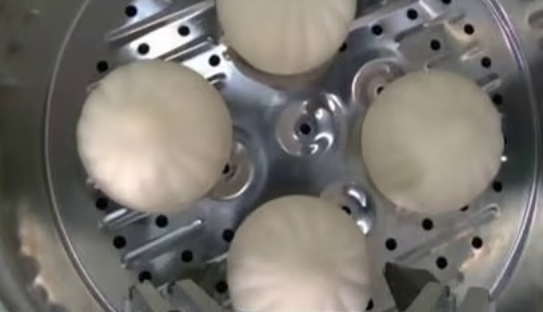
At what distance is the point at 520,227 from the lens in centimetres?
24.8

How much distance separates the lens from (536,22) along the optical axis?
23.6 centimetres

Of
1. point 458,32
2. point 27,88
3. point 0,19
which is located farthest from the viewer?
point 458,32

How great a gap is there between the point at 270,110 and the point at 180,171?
0.069m

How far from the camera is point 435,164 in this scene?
0.223 m

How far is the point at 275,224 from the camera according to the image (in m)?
0.238

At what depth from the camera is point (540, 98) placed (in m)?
0.243

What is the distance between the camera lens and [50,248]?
0.211 m

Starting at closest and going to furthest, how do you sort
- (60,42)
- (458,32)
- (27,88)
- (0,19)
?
1. (0,19)
2. (27,88)
3. (60,42)
4. (458,32)

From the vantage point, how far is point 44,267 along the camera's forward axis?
19.5 centimetres

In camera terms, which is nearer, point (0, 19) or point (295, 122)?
point (0, 19)

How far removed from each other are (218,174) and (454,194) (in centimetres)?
12.3

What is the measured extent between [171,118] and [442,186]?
0.140 m

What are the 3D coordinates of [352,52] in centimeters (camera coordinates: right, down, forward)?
(4.9, -6.1, 26.4)

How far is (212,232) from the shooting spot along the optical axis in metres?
0.243

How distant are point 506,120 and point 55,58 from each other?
256mm

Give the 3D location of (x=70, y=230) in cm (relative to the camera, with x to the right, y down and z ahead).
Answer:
(-10.4, 3.8, 22.9)

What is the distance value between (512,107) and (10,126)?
26.5 cm

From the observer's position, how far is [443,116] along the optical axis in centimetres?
21.6

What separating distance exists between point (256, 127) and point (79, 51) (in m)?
0.106

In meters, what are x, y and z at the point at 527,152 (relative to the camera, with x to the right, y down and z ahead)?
(0.148, -0.002, 0.251)

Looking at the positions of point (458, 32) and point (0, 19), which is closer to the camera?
point (0, 19)

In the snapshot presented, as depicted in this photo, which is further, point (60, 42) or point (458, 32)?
point (458, 32)
